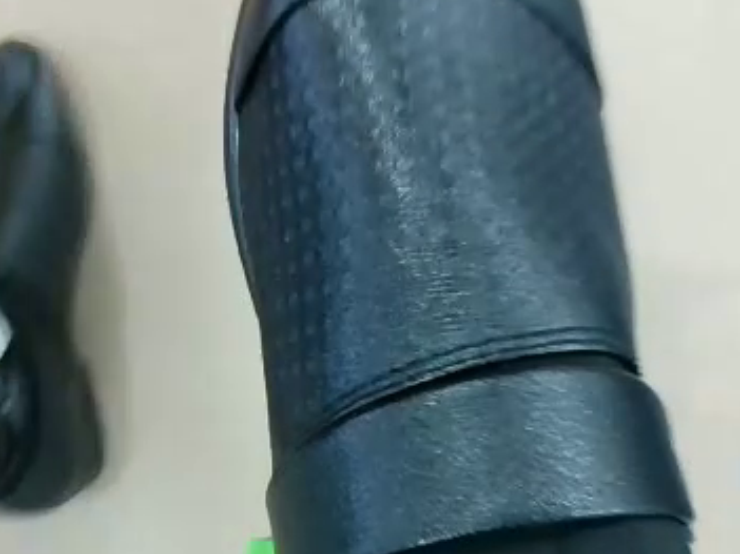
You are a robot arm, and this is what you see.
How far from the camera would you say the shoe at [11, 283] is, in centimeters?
32.9 cm.

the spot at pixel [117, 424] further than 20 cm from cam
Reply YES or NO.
YES.

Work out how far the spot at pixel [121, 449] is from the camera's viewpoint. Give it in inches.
16.0 in, roughly.

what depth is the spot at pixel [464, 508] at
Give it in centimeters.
About 9.1 cm from the camera.

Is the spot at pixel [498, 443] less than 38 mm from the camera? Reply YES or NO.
NO.

